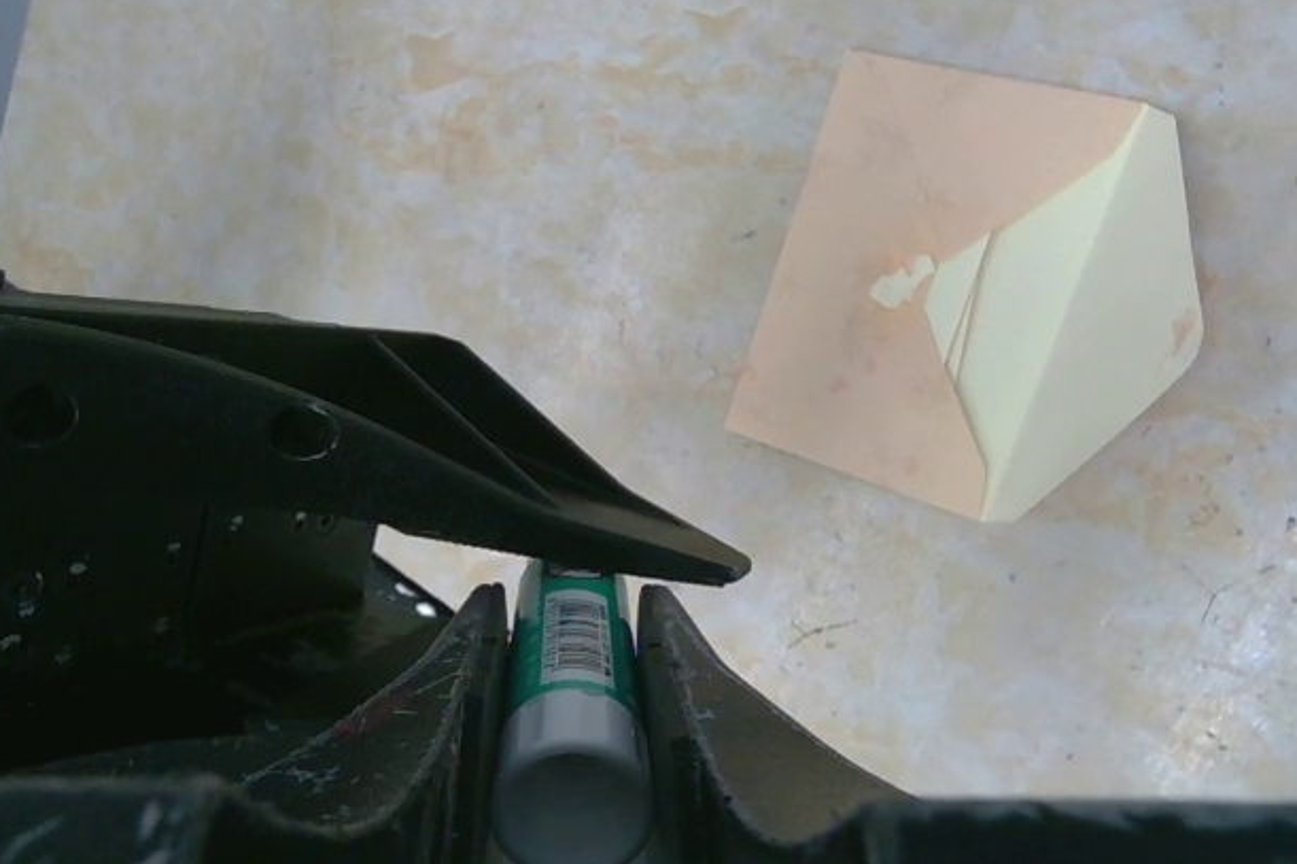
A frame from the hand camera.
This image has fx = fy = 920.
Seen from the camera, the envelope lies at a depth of 35 centimeters.
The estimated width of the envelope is 16 centimeters.
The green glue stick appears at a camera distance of 10 centimeters.
